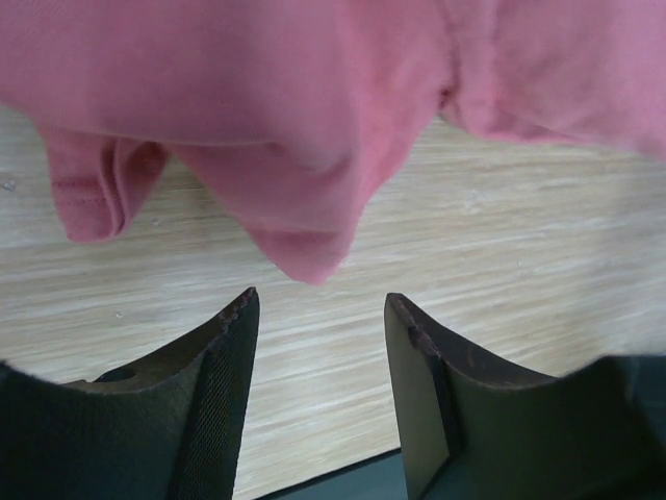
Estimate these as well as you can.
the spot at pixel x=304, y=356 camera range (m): 0.214
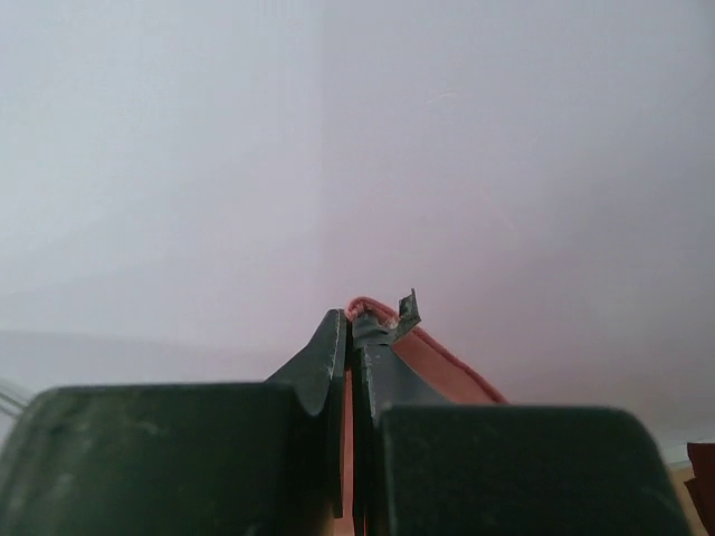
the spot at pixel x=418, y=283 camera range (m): 0.491
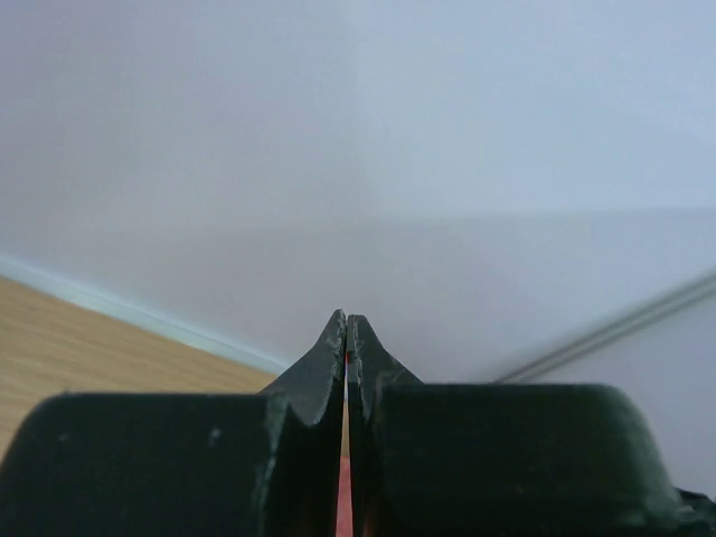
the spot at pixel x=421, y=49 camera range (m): 0.461
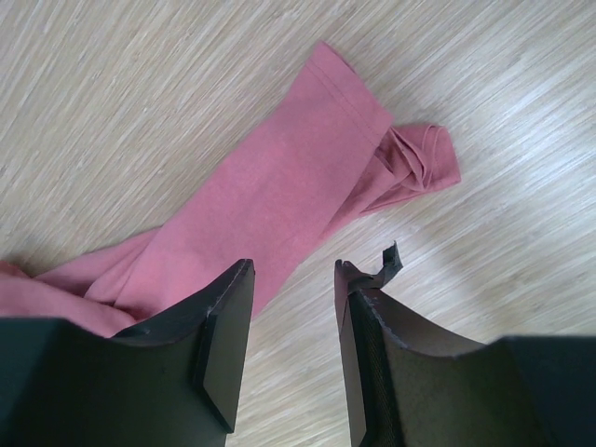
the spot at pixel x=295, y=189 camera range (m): 0.265
